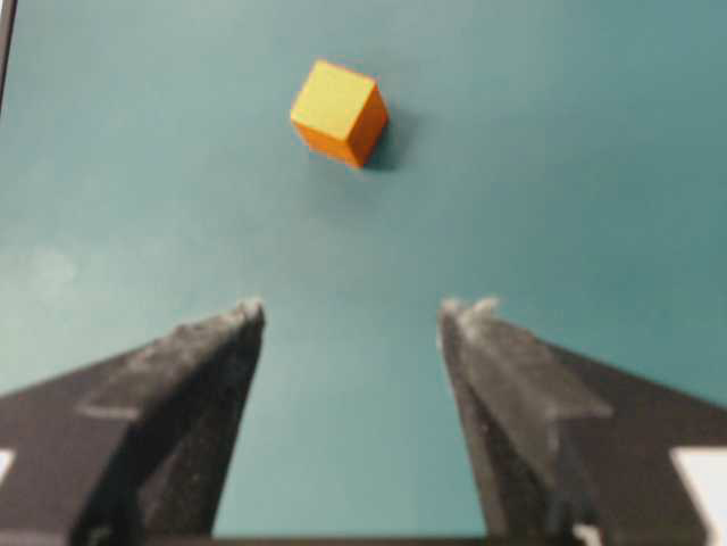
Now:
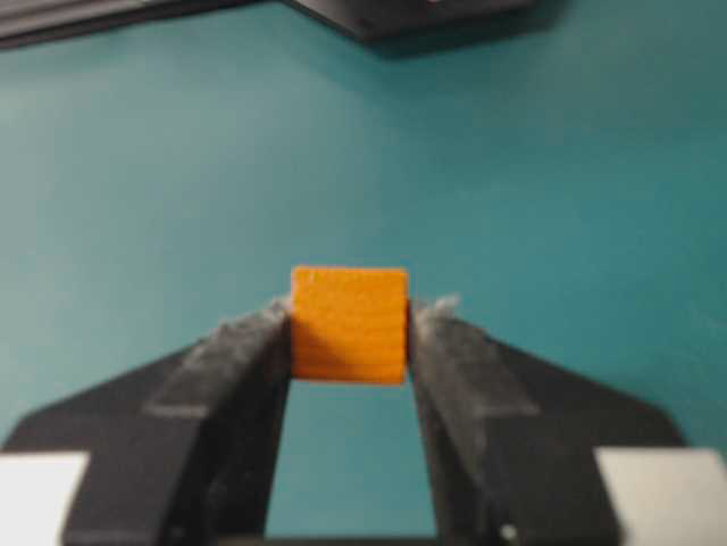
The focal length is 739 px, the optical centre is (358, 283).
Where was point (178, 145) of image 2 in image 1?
out of view
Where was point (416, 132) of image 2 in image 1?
out of view
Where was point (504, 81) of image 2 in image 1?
out of view
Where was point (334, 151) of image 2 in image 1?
out of view
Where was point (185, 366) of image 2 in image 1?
on the gripper
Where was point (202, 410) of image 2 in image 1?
on the gripper
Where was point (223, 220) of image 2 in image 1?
out of view
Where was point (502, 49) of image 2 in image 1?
out of view
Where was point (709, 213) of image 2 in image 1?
out of view
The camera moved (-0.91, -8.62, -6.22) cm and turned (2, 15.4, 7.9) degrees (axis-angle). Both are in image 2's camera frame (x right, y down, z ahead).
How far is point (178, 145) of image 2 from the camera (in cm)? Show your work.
Match in image 1: out of view, so can't triangulate
Depth ≈ 36.4 cm
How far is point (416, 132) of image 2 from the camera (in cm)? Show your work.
Match in image 1: out of view, so can't triangulate
Depth ≈ 37.0 cm
